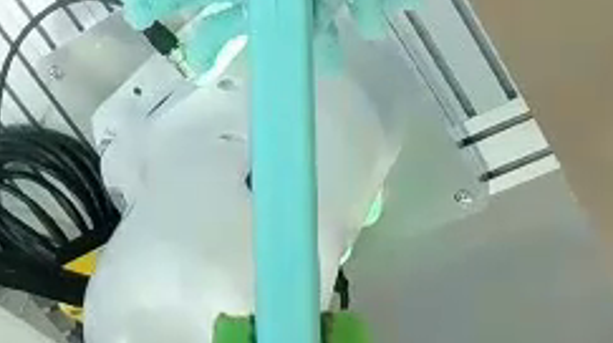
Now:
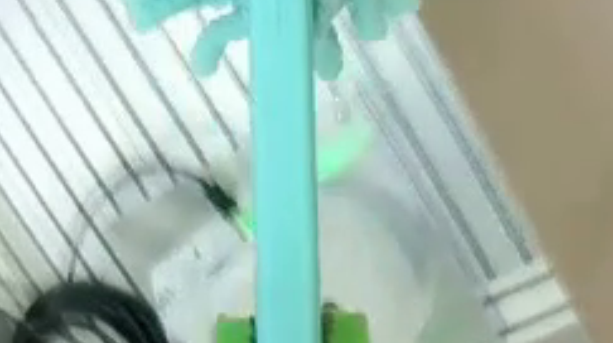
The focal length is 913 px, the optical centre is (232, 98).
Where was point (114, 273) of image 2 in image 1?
[52, 113]
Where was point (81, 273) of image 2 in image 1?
[17, 114]
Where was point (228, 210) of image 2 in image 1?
[170, 50]
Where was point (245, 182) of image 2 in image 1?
[185, 12]
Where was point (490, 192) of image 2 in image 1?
[459, 17]
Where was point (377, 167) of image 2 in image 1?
out of view
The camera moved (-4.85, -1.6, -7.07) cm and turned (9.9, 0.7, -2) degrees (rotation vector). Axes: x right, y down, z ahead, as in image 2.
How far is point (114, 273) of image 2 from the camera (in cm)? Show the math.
In image 1: (52, 113)
Lens distortion: small
Without the rotation = (52, 113) rotated by (-9.9, -0.7, 2) degrees = (34, 266)
Parallax in x = 34 - 114 = -80 px
Pixels from centre = 34 - 232 = -198 px
Depth = (focal length · move right - pixels from centre · move ahead) / parallax = (913 · (-4.85) - (-198) · (-7.07)) / (-80) = (-4428.05 - 1399.86) / (-80) = -5827.91 / (-80) = 72.8 cm
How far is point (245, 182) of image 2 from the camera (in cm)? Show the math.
In image 1: (185, 12)
Lens distortion: small
Without the rotation = (185, 12) rotated by (-9.9, -0.7, 2) degrees = (174, 168)
Parallax in x = 174 - 245 = -71 px
Pixels from centre = 174 - 232 = -58 px
Depth = (focal length · move right - pixels from centre · move ahead) / parallax = (913 · (-4.85) - (-58) · (-7.07)) / (-71) = (-4428.05 - 410.06) / (-71) = -4838.11 / (-71) = 68.1 cm
